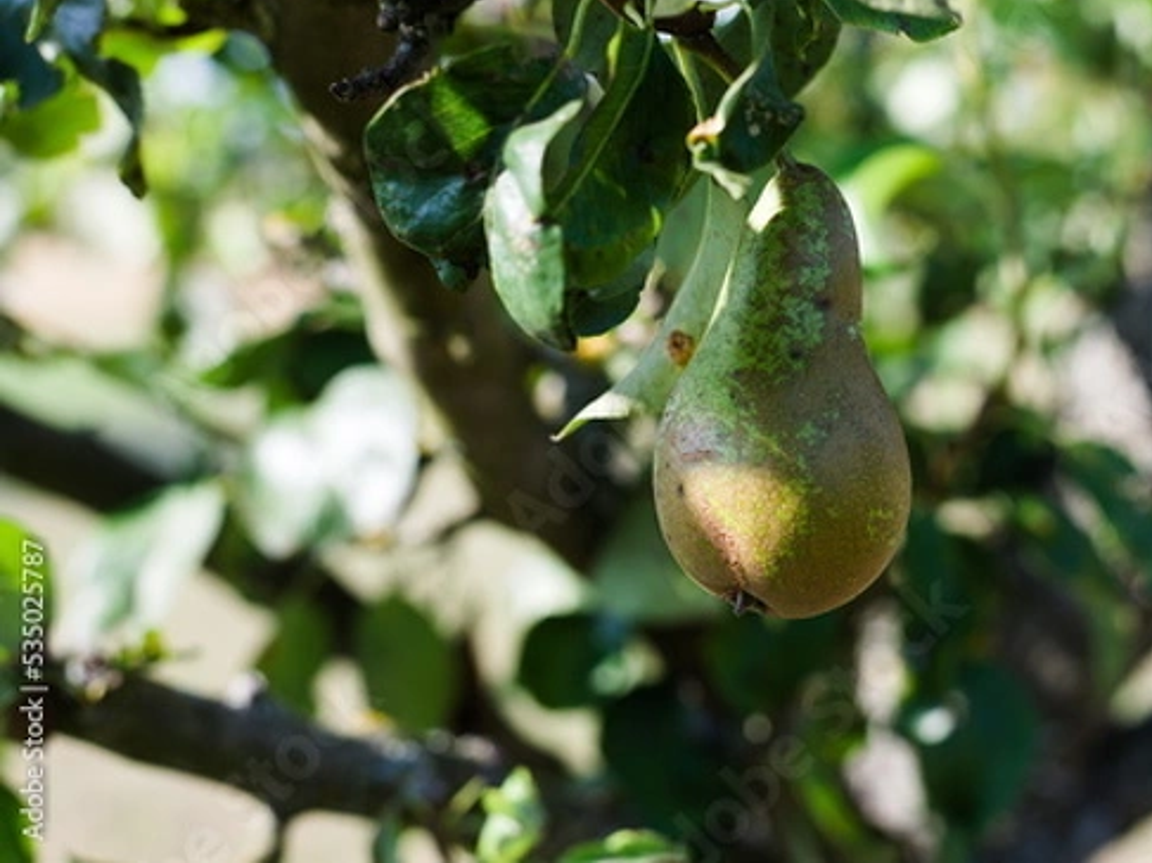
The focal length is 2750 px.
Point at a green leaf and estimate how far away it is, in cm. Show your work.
Pixel: (624, 162)
Edge pixels: (589, 288), (655, 34)
Apparent span = √((655 − 589)² + (288 − 34)²) = 262 px
Real span ≈ 6.2 cm
Depth = focal length × real span / apparent span = 2750 × 6.2 / 262 = 65.1 cm
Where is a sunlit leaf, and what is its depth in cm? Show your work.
Pixel: (456, 148)
Edge pixels: (401, 240), (515, 46)
Apparent span = √((515 − 401)² + (240 − 46)²) = 225 px
Real span ≈ 5.4 cm
Depth = focal length × real span / apparent span = 2750 × 5.4 / 225 = 66.0 cm
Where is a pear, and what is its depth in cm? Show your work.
Pixel: (785, 420)
Edge pixels: (776, 615), (795, 164)
Apparent span = √((795 − 776)² + (615 − 164)²) = 451 px
Real span ≈ 10.8 cm
Depth = focal length × real span / apparent span = 2750 × 10.8 / 451 = 65.9 cm
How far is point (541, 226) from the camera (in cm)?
62.1
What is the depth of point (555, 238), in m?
0.622
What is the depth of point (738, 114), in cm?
62.9
